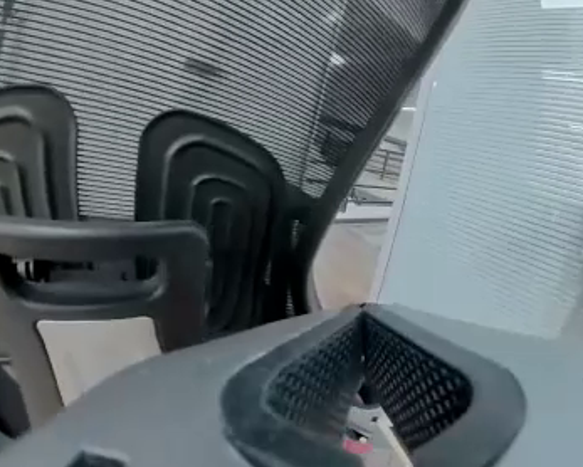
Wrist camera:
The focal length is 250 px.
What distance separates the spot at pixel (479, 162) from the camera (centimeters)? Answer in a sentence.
In camera coordinates, the spot at pixel (479, 162) has a depth of 75.0 centimeters.
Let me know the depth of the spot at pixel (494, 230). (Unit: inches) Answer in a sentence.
The spot at pixel (494, 230) lies at roughly 29.4 inches from the camera.
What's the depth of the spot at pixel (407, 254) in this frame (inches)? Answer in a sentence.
Looking through the camera, the spot at pixel (407, 254) is about 43.4 inches away.
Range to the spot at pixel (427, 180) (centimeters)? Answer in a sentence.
From the viewpoint of this photo, the spot at pixel (427, 180) is 96.1 centimeters away.
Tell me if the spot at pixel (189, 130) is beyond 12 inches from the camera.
No.
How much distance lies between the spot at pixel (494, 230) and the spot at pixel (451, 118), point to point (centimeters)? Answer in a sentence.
The spot at pixel (451, 118) lies at a distance from the spot at pixel (494, 230) of about 49.5 centimeters.
